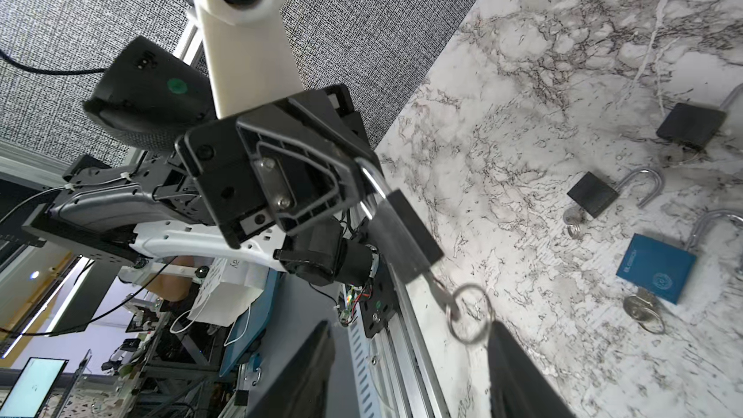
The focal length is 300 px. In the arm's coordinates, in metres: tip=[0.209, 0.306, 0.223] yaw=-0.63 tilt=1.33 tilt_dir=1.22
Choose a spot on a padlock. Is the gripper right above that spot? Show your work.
Padlock: at (691, 123)
Where the gripper would land: (636, 398)
Gap right in the image ≈ 0.118 m
Gap up in the image ≈ 0.153 m
Image right, in the arm's axes = (cos(yaw), sin(yaw)) = (cos(-0.63), sin(-0.63)) = (0.808, -0.589)
Image up, in the arm's axes = (-sin(yaw), cos(yaw)) = (0.589, 0.808)
Move = gap right · image right + gap up · image up = 0.118 · (0.808, -0.589) + 0.153 · (0.589, 0.808) = (0.185, 0.054) m
Goal = tip + move = (0.209, 0.306) + (0.185, 0.054) = (0.394, 0.360) m
Distance to move = √(0.185² + 0.054²) = 0.193 m
Lined up (within 0.02 m)? 0.193 ≥ 0.02, so no
